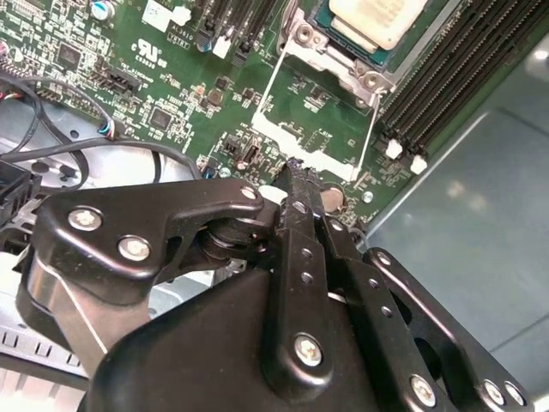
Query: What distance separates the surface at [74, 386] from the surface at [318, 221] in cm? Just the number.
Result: 20.9
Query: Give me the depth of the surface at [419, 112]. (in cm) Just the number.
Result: 20.4
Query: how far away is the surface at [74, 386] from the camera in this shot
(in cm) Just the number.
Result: 22.2
